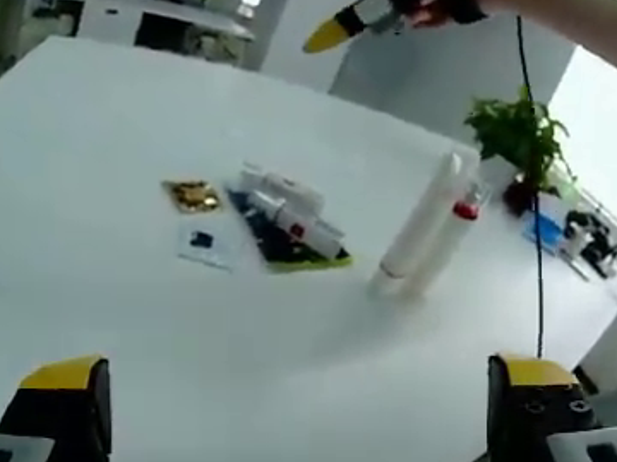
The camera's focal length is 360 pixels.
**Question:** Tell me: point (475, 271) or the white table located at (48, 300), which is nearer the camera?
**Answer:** white table located at (48, 300)

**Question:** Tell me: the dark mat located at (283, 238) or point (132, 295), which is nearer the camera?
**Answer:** point (132, 295)

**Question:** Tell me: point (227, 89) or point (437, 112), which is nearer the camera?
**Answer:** point (227, 89)

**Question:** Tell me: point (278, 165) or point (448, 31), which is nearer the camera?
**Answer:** point (278, 165)

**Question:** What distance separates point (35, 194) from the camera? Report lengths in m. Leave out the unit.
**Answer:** 0.296

